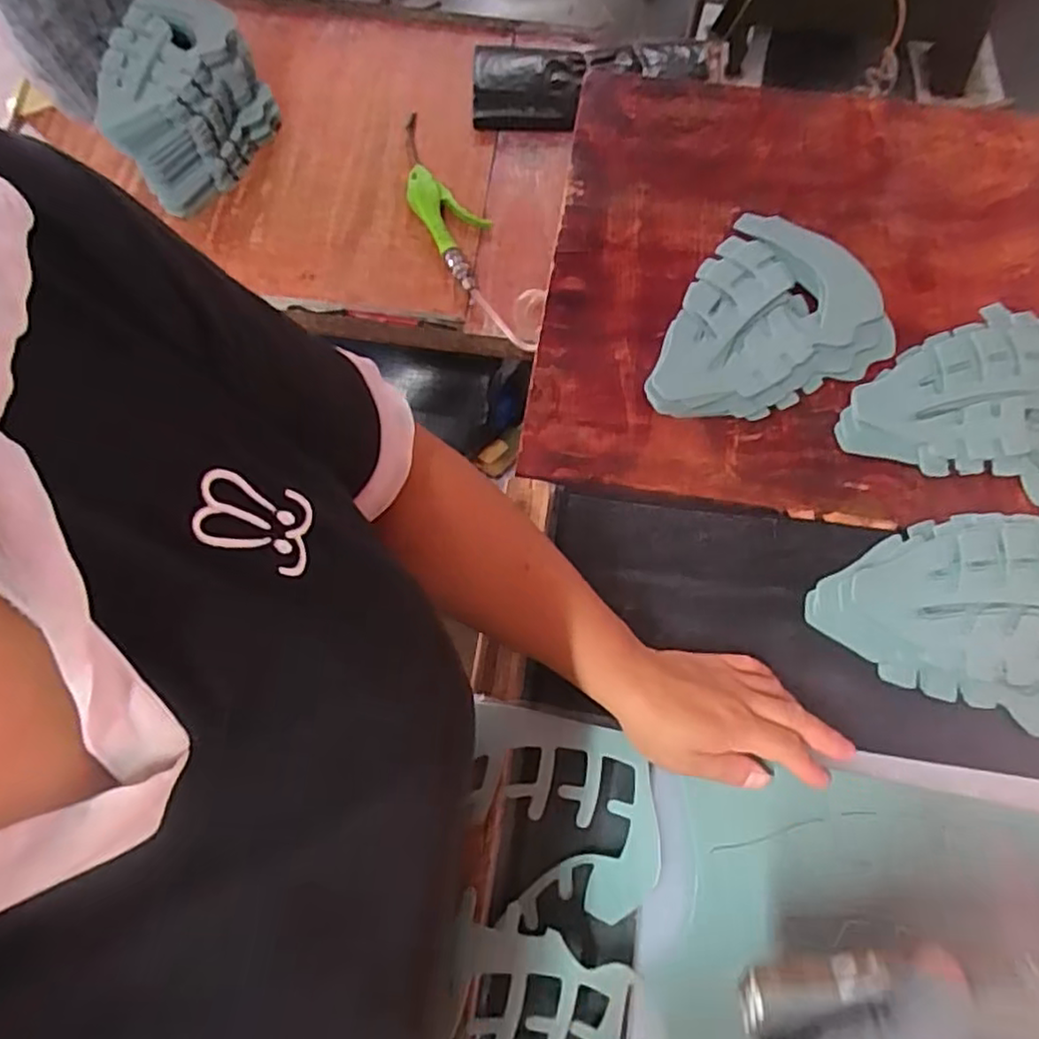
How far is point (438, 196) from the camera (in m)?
0.826
